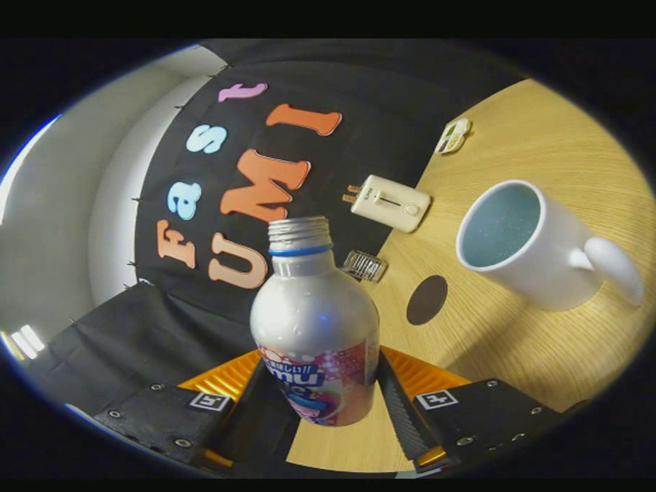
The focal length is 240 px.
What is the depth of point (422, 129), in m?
0.65
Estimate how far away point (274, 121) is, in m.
0.73
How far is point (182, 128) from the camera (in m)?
0.78
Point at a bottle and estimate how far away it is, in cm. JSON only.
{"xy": [312, 310], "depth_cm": 9.7}
